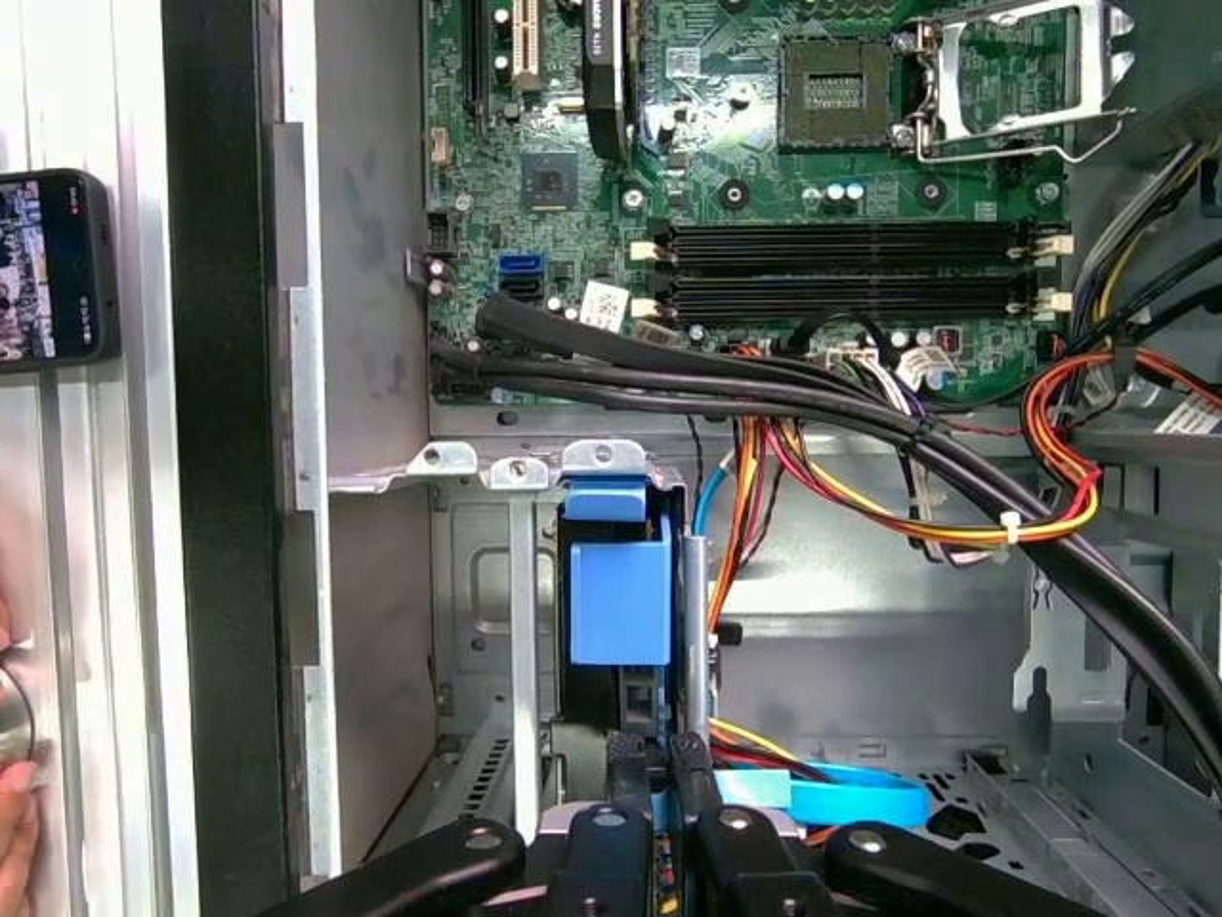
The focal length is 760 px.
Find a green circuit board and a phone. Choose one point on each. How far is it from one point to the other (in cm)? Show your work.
Green circuit board: at (764, 155), depth ≈ 29.0 cm
Phone: at (54, 268), depth ≈ 31.0 cm
Gap across the image ≈ 29.3 cm
Depth gap = 31.0 − 29.0 = 2.0 cm
Straight-line distance = √(gap across the image² + depth gap²) = √(29.3² + 2.0²) = 29.4 cm
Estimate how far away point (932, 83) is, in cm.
27.9
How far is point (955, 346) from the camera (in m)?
0.29
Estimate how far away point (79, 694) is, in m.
0.34
